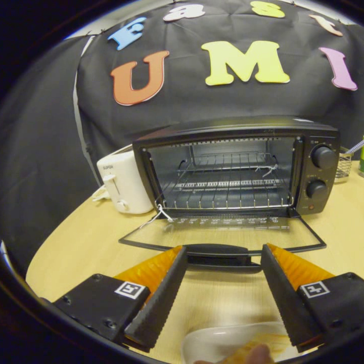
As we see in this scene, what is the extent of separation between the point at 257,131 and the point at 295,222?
0.638ft

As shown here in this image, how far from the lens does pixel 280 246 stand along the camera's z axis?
20.3cm

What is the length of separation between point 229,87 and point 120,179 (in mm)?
541

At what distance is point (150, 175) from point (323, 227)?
0.328 m

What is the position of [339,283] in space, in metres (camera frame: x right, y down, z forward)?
(0.076, 0.063, 0.039)

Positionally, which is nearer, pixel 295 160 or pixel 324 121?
pixel 295 160

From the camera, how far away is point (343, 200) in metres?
0.228

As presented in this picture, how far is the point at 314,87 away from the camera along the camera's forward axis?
15.68 inches

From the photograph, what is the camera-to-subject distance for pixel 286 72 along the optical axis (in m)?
0.425

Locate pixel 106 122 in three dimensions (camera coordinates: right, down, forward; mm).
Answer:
(-403, -341, 733)

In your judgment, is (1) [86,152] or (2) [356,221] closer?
(2) [356,221]

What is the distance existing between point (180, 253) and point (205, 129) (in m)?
0.184

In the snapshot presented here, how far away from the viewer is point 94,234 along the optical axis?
1.171ft

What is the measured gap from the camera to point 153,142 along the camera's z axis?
10.13 inches

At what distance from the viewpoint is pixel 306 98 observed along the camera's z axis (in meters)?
0.433

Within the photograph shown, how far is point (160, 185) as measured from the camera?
31.3 centimetres

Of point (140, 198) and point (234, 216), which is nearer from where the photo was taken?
point (234, 216)
